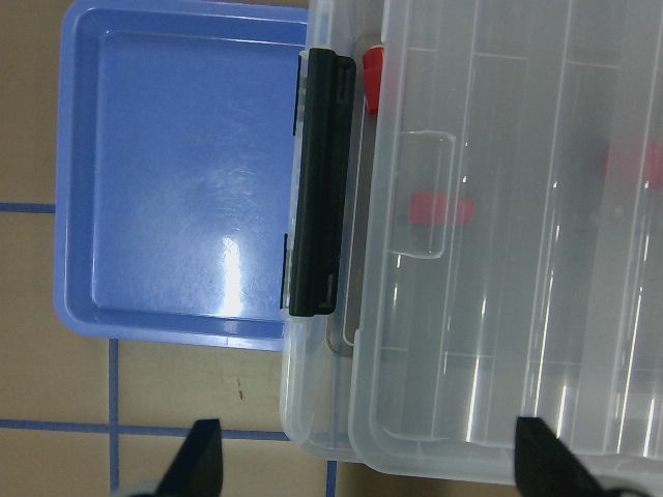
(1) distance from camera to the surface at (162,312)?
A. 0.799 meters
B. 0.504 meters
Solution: B
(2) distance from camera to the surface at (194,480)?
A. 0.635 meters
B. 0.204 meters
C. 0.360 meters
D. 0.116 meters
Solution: D
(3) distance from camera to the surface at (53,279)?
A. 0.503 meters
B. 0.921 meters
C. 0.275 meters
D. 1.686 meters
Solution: A
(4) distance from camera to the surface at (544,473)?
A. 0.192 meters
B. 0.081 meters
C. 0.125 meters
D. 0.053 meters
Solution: C
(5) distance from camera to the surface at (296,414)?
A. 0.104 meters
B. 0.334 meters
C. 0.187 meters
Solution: B
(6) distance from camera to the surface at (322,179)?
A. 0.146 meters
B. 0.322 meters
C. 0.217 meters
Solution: B
